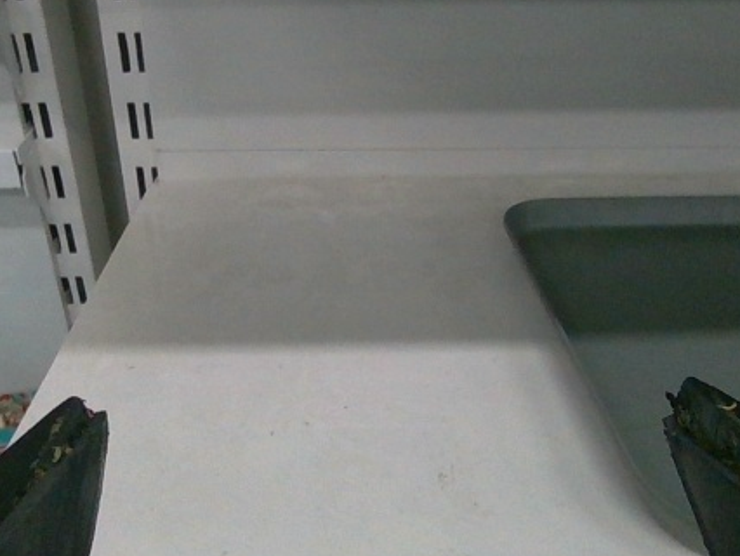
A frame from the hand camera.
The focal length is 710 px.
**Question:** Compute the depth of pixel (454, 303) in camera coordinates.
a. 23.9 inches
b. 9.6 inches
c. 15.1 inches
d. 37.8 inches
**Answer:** c

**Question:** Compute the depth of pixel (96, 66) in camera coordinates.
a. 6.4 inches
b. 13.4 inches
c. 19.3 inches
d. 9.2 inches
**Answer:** c

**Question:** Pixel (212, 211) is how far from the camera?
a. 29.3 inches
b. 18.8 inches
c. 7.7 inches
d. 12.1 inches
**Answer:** b

